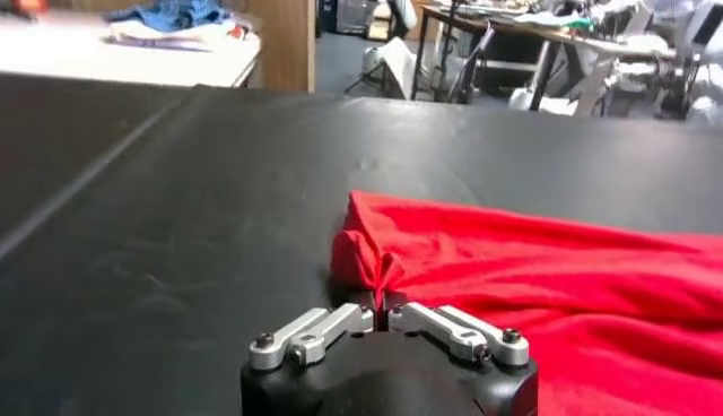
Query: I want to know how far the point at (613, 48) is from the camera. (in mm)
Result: 1389 mm
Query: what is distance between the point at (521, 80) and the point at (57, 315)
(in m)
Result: 4.108 m
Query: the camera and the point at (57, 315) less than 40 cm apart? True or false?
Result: True
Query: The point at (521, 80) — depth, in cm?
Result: 367.1 cm
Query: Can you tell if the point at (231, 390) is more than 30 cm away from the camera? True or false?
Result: False
